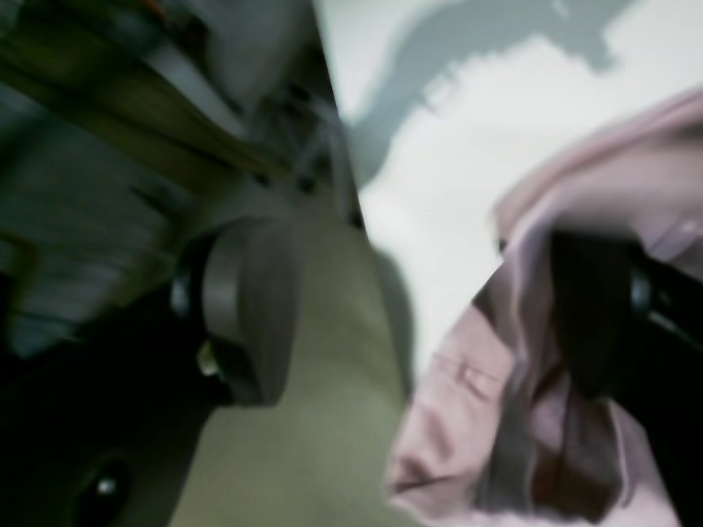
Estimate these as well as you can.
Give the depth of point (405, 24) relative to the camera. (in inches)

17.7 inches from the camera.

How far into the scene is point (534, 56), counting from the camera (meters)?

Roughly 0.310 meters.

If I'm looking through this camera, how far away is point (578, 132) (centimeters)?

26.0 centimeters, roughly.

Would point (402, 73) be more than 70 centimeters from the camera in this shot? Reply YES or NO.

NO.

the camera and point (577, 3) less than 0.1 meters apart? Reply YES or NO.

NO.

